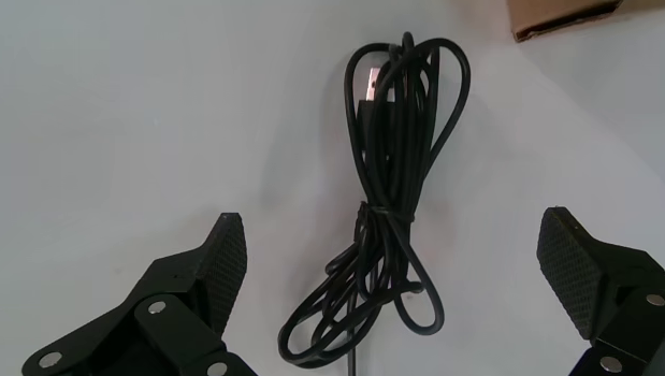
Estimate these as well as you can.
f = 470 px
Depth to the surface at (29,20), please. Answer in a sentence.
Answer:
It's roughly 16.2 cm from the lens.
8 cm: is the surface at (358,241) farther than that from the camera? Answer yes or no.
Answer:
Yes.
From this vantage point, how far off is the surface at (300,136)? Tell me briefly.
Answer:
Depth: 18.5 cm.
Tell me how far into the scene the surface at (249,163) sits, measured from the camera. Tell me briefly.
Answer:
Maybe 18.2 cm.
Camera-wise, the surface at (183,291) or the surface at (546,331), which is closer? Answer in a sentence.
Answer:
The surface at (183,291) is closer.
